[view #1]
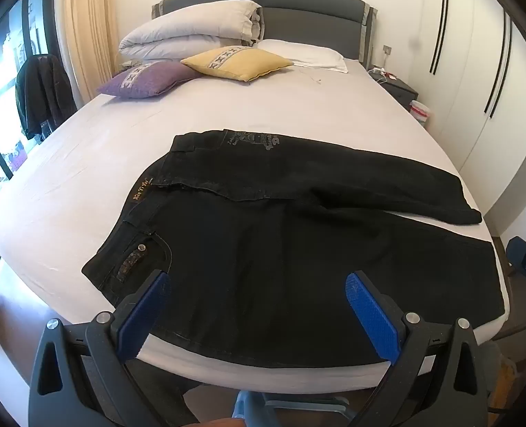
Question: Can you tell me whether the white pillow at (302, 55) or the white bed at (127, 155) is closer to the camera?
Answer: The white bed.

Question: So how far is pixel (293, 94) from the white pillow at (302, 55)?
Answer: 79.1cm.

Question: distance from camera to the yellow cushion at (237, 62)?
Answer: 74.3cm.

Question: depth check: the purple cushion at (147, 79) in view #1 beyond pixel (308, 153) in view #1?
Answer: Yes.

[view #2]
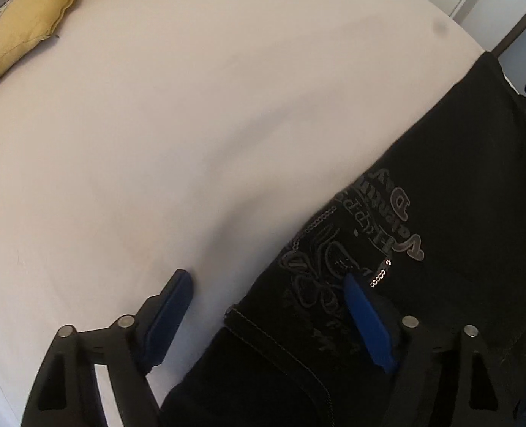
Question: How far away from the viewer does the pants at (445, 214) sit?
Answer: 12.9cm.

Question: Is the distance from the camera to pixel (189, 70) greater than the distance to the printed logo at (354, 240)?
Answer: Yes.

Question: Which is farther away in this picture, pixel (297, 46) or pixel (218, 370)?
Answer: Pixel (297, 46).

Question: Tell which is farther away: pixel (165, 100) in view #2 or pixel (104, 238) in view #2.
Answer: Pixel (165, 100) in view #2.

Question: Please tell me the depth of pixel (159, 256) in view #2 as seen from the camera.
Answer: 11.5cm.

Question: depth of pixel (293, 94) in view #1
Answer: 71.0cm.

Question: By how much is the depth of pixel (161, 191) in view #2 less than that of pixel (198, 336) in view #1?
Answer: 8.6cm.

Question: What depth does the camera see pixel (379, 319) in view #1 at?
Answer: 7.3cm.

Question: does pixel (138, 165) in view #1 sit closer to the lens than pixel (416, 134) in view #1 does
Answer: Yes.

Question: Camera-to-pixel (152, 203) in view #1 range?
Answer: 33.1cm.

